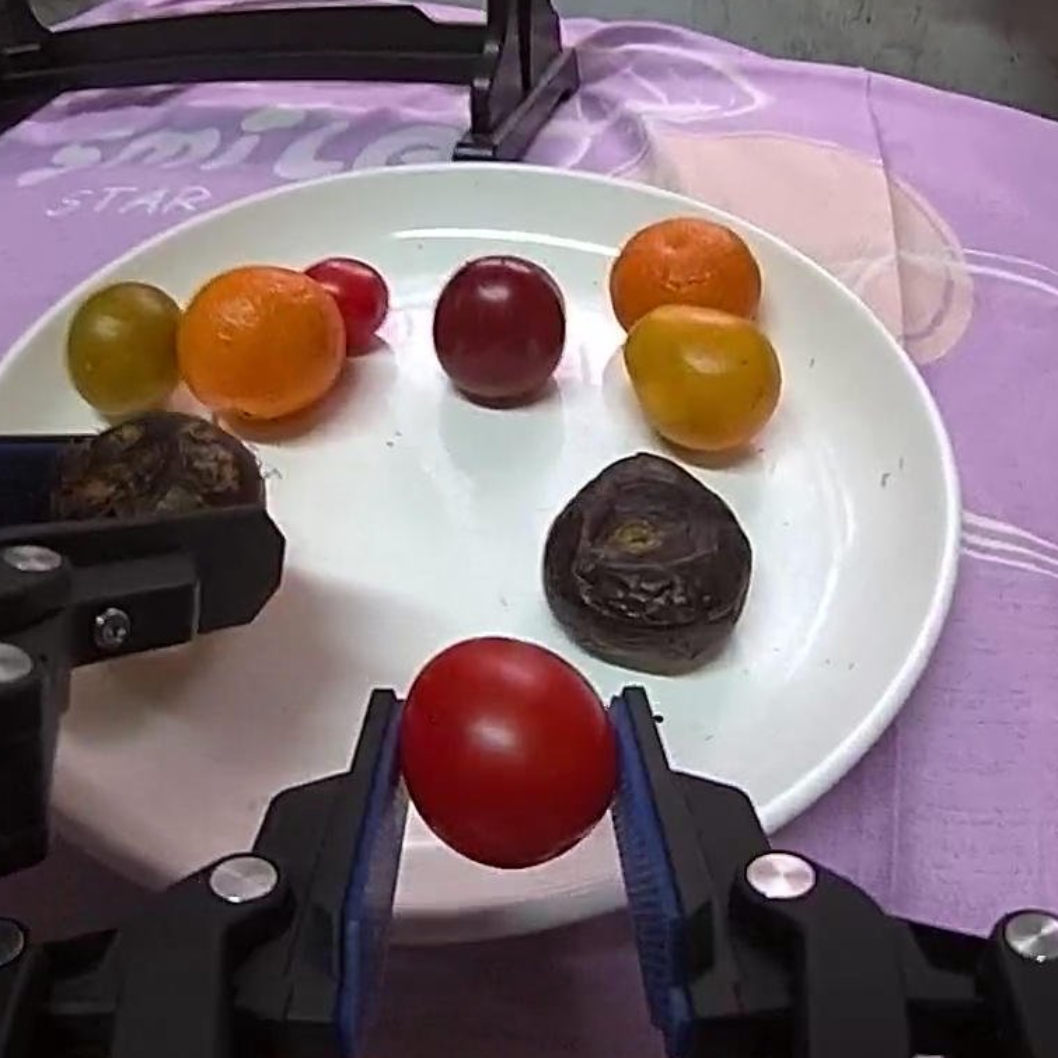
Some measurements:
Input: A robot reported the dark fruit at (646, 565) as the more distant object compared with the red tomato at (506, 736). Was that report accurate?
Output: yes
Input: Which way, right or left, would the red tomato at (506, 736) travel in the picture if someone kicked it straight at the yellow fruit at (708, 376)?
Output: right
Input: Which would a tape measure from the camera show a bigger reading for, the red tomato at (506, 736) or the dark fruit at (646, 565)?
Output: the dark fruit
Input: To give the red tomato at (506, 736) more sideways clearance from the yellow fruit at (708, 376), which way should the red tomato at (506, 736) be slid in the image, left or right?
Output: left
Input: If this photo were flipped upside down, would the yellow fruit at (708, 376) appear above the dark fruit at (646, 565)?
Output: no
